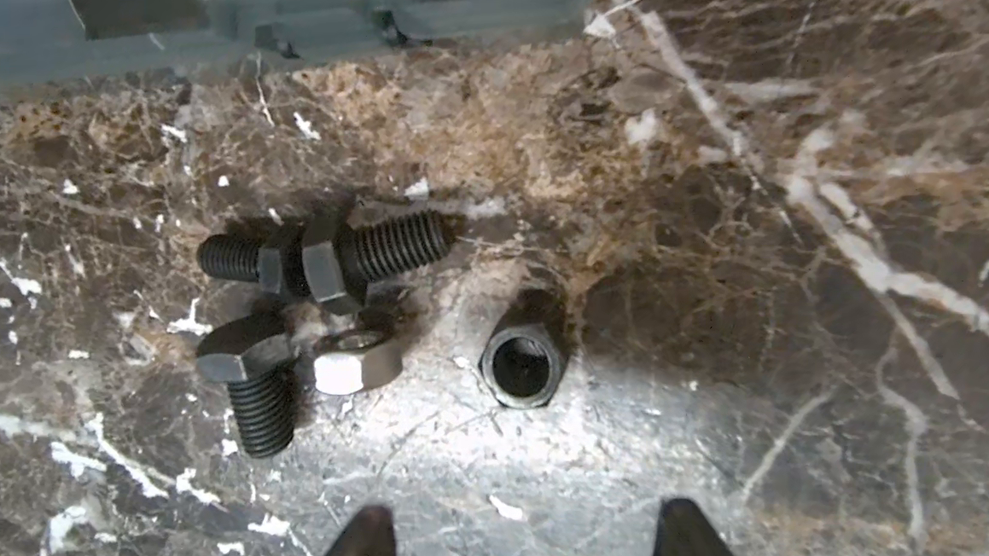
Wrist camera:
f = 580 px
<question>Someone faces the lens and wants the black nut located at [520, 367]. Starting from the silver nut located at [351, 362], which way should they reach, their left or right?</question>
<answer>Left</answer>
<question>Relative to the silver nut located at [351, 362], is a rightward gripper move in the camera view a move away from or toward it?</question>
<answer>Away from</answer>
